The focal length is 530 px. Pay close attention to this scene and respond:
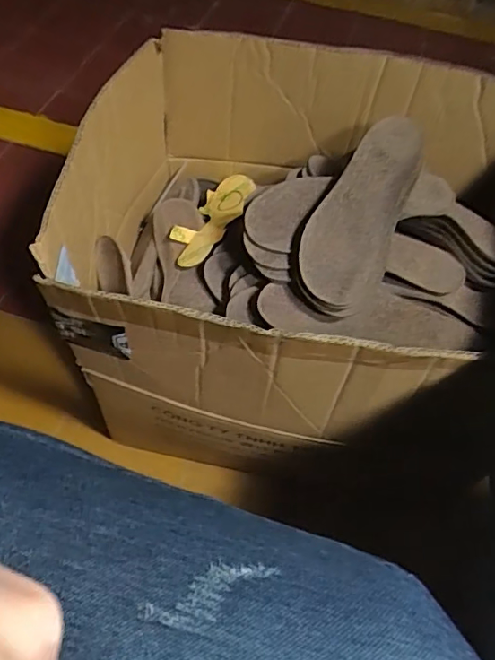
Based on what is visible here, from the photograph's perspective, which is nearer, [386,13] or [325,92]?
[325,92]

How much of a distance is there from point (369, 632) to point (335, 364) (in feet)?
0.703

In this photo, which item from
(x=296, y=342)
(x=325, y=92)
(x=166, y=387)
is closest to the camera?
(x=296, y=342)

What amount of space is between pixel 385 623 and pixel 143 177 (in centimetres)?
64.4

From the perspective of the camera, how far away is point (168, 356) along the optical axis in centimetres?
48.1

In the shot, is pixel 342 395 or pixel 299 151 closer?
pixel 342 395

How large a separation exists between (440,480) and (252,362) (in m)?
0.402

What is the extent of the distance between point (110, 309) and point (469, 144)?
54.0 centimetres

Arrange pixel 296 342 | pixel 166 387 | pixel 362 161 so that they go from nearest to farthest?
pixel 296 342 → pixel 166 387 → pixel 362 161

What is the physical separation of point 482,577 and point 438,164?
0.564 m

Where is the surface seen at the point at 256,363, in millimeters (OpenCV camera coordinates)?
(7, 29, 448)

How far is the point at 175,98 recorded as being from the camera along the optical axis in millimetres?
717

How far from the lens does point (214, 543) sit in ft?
0.912

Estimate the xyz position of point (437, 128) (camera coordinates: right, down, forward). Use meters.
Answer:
(0.250, -0.266, 0.696)

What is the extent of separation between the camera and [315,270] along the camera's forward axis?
55.6cm

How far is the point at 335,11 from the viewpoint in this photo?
150.6 cm

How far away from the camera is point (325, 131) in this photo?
0.730 m

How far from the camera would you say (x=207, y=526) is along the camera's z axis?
0.288 m

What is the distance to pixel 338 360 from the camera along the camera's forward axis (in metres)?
0.422

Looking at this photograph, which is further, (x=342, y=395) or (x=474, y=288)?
(x=474, y=288)

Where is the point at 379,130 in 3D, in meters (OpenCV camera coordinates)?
(0.154, -0.233, 0.615)

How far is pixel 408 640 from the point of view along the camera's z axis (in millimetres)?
249

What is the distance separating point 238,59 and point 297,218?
0.225m
